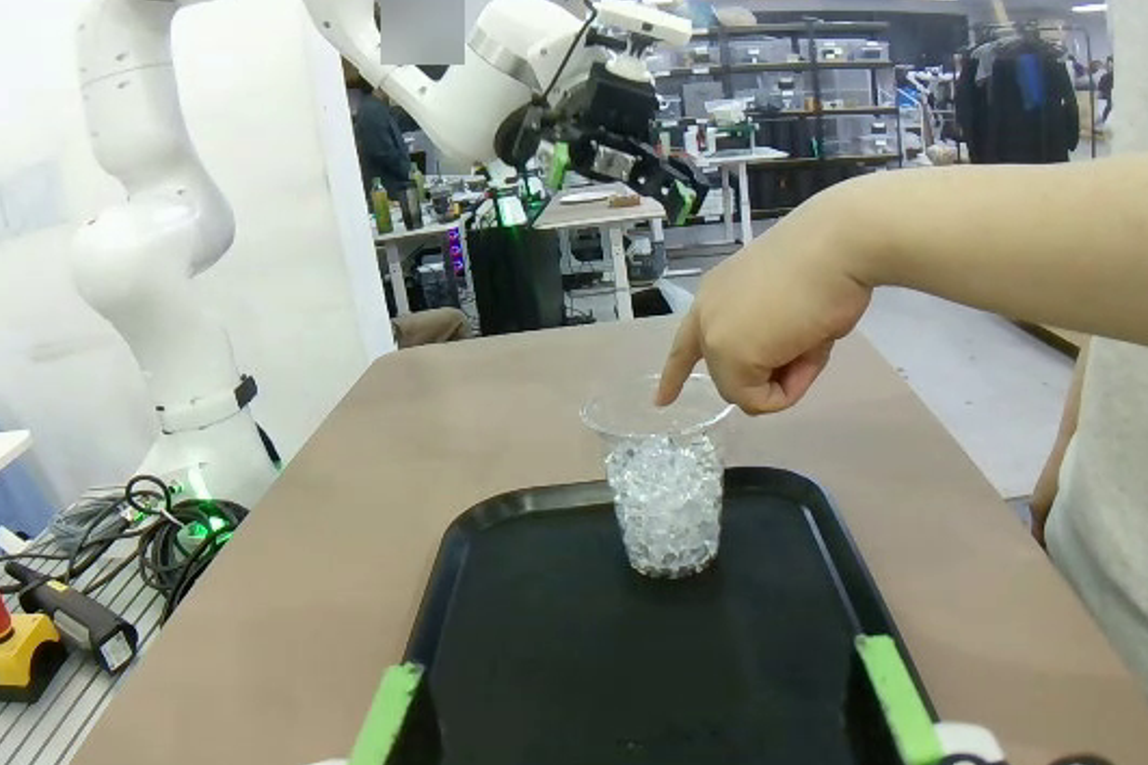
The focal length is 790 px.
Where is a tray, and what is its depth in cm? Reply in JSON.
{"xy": [649, 755], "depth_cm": 32.8}
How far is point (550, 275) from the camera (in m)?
3.586
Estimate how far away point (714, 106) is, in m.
5.089
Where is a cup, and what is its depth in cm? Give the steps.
Location: (662, 463)
Endpoints: (613, 492), (721, 456)
Apparent size = sqrt((721 - 613)^2 + (492 - 456)^2) = 114 px
Actual size: about 6.5 cm
Depth = focal length * actual size / apparent size = 790 * 6.5 / 114 = 45.0 cm
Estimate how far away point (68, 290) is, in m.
1.956
